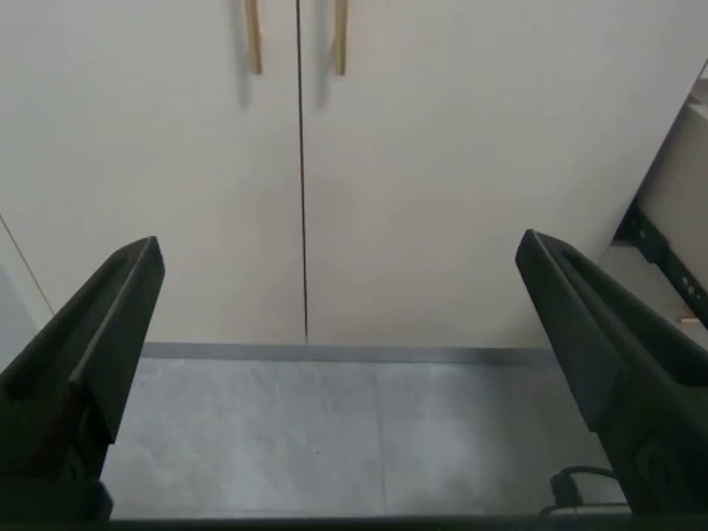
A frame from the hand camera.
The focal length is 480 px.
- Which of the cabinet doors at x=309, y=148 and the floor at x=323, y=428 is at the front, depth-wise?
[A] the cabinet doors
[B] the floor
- [A] the cabinet doors
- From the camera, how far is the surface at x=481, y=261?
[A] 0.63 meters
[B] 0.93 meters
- [A] 0.63 meters
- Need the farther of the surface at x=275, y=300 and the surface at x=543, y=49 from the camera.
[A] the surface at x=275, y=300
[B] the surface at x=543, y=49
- [A] the surface at x=275, y=300
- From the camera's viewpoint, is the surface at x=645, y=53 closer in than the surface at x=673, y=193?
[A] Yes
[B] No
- [A] Yes
